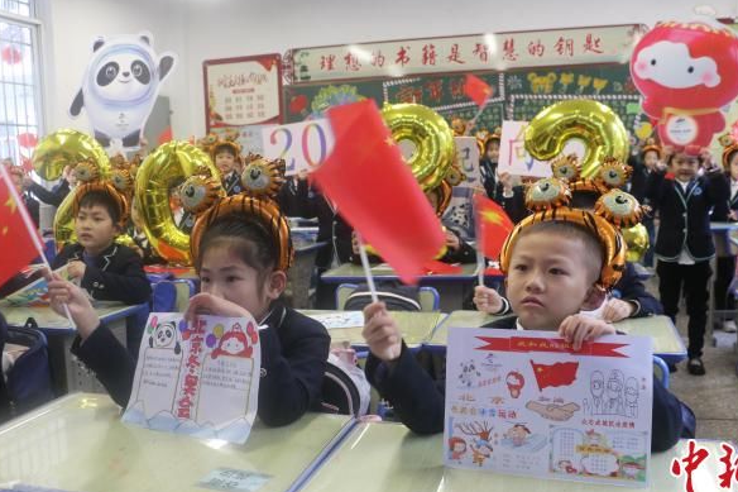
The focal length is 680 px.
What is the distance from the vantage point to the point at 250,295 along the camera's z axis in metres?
1.41

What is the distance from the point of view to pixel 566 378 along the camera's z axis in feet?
3.22

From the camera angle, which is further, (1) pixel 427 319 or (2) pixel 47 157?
(2) pixel 47 157

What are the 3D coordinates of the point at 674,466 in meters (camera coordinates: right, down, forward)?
(0.47, 0.34, 1.05)

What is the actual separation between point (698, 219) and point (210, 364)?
11.0 ft

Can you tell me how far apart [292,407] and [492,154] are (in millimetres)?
4743

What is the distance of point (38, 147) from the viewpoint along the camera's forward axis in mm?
3212

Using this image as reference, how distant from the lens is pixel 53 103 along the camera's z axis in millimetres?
6683

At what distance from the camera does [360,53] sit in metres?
7.78

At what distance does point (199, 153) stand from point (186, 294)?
2.95 feet

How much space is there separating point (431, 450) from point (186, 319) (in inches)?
19.3

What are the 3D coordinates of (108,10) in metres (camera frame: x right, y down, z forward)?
(-2.80, -2.52, 7.37)

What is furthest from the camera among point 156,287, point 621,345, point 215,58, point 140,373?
point 215,58

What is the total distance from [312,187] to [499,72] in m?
3.82

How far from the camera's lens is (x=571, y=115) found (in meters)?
3.07

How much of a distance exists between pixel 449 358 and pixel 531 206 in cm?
64

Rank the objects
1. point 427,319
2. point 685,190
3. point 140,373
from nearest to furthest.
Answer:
1. point 140,373
2. point 427,319
3. point 685,190

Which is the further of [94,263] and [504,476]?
[94,263]

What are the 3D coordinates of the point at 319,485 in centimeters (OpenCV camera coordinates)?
(-8, 36, 104)

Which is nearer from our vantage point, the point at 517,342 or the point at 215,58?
the point at 517,342

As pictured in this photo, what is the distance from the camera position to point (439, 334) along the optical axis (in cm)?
223

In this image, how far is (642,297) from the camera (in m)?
2.37

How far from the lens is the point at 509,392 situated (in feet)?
3.30
